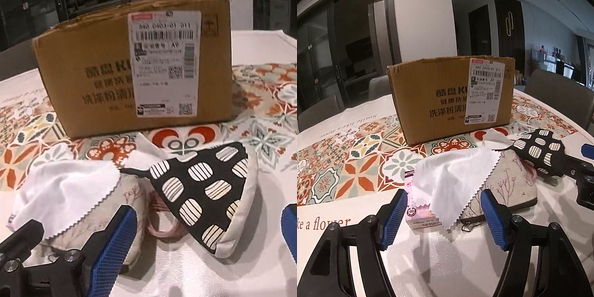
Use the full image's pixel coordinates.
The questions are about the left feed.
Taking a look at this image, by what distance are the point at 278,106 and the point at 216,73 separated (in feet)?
0.386

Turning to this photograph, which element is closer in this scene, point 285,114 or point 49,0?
point 285,114

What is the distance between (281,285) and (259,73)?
356 millimetres

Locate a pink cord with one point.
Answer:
(162, 225)

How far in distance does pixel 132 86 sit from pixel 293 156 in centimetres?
19.6

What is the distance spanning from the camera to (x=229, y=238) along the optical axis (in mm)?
126

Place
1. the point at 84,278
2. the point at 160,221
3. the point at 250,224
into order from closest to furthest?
the point at 84,278
the point at 250,224
the point at 160,221

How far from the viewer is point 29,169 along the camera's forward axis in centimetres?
30.3

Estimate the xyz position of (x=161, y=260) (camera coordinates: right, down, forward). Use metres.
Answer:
(0.006, 0.087, 0.170)

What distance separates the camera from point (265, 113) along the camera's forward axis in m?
0.279

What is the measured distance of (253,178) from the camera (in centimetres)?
13.9

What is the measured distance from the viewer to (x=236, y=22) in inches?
49.99

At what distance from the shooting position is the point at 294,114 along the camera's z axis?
0.864 feet

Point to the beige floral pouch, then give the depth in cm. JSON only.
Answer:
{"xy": [129, 198], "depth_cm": 17.5}

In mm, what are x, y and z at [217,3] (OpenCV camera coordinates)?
(58, -141, 188)

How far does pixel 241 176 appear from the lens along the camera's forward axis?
14.4cm

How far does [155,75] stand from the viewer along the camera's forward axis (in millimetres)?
249

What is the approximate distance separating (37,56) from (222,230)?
10.59 inches
